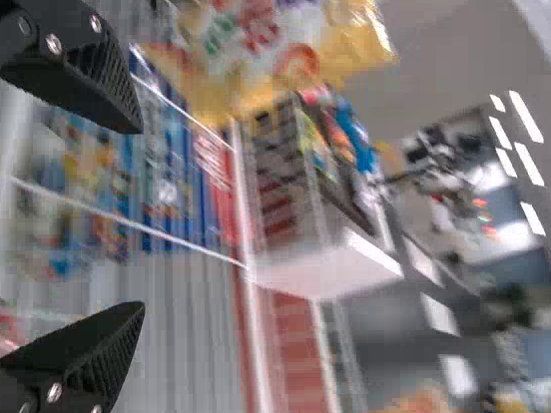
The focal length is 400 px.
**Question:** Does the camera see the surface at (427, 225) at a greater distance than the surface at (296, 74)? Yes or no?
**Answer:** yes

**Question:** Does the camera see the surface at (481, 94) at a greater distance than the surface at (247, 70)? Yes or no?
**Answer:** yes

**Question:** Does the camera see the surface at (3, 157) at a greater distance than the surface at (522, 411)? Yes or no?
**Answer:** no

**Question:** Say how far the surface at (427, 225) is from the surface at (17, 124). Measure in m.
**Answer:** I'd say 6.466m.

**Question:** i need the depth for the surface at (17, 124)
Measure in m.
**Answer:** About 0.267m from the camera.

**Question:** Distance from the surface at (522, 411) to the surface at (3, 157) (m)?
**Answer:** Around 6.855m, point to point.

